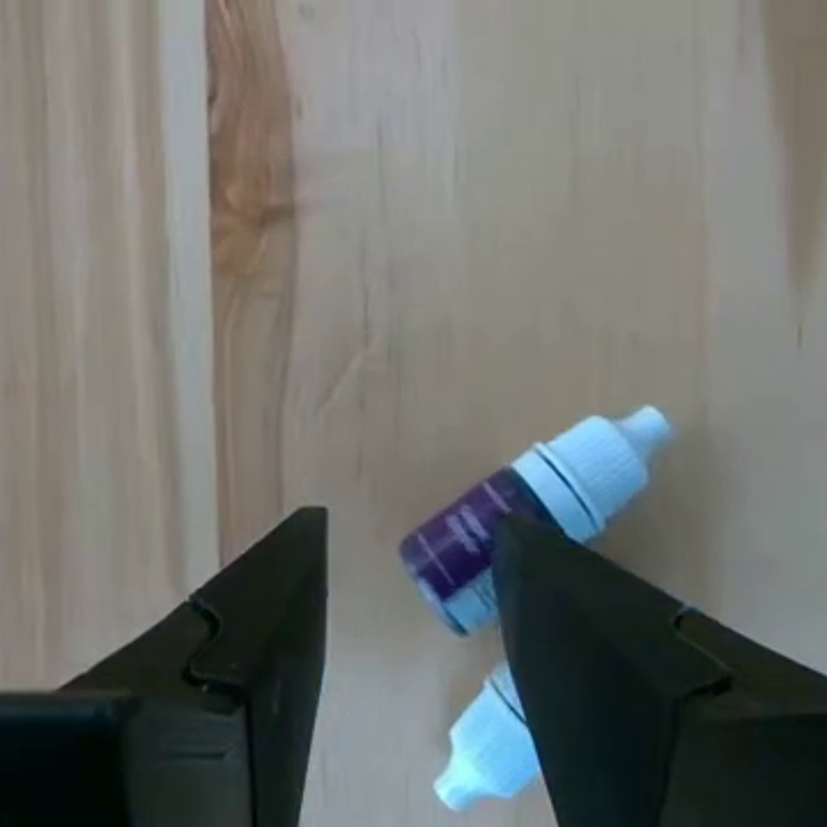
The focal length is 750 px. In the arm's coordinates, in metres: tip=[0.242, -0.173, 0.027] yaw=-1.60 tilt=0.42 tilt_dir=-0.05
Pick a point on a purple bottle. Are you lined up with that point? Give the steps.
Purple bottle: at (573, 481)
Where the gripper would land: (420, 545)
Error right in the image ≈ 0.025 m
Error up in the image ≈ 0.010 m
Image right, in the arm's axes = (cos(yaw), sin(yaw)) = (cos(-1.60), sin(-1.60)) = (-0.029, -1.000)
Image up, in the arm's axes = (-sin(yaw), cos(yaw)) = (1.000, -0.029)
Move = error right · image right + error up · image up = 0.025 · (-0.029, -1.000) + 0.010 · (1.000, -0.029) = (0.009, -0.025) m
New position = tip + move = (0.242, -0.173) + (0.009, -0.025) = (0.251, -0.198) m
Distance to move = √(0.009² + (-0.025)²) = 0.027 m
Lined up (within 0.02 m)? 0.027 ≥ 0.02, so no
